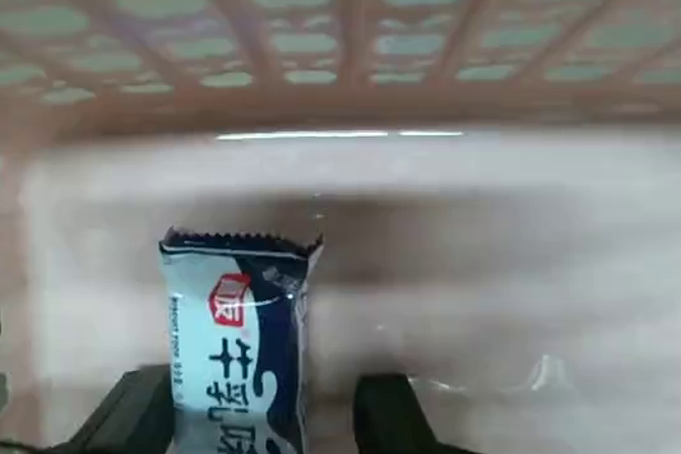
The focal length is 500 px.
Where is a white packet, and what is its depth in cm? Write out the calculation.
Pixel: (240, 357)
Endpoints: (171, 378), (302, 384)
Span in pixels = √((302 − 171)² + (384 − 378)²) = 131 px
Physical span ≈ 3.9 cm
Depth = focal length × physical span / span in pixels = 500 × 3.9 / 131 = 14.9 cm
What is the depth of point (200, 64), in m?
0.114
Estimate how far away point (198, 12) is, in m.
0.085
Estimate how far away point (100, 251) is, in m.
0.162
